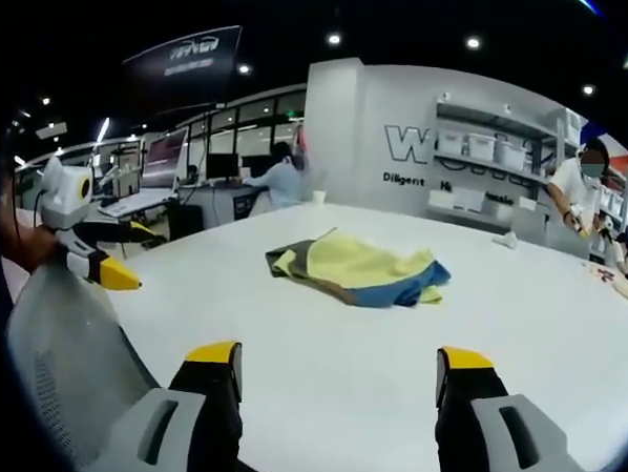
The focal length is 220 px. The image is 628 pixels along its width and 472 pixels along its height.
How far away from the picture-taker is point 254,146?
4.062 metres

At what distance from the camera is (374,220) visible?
3.092 feet

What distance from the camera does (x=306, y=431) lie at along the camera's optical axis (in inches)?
5.57

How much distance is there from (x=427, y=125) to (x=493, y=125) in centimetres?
85.8

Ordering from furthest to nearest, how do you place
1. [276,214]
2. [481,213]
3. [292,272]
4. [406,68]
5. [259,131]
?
1. [259,131]
2. [406,68]
3. [481,213]
4. [276,214]
5. [292,272]

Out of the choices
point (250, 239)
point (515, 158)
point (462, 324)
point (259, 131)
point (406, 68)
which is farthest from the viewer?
point (259, 131)

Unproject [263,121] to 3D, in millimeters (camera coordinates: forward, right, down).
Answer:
(3861, -1035, -2233)

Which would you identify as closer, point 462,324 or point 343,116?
point 462,324

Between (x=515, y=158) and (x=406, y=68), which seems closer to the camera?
(x=515, y=158)

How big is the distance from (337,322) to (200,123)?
20.215 feet

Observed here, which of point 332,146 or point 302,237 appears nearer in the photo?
point 302,237

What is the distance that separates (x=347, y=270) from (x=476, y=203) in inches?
89.48

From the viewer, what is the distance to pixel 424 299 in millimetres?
346

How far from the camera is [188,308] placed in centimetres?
30.9

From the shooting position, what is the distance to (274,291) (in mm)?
381

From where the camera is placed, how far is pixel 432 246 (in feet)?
2.100

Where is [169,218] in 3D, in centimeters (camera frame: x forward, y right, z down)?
(241.5, -186.3, -24.8)

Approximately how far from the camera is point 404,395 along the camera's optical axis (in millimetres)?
174

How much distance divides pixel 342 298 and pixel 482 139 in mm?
2198

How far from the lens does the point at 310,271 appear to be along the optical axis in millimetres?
440

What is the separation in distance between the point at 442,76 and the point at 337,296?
10.471ft

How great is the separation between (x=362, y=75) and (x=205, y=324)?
3.250 metres

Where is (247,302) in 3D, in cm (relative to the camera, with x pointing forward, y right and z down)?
(34.4, -11.2, 10.7)
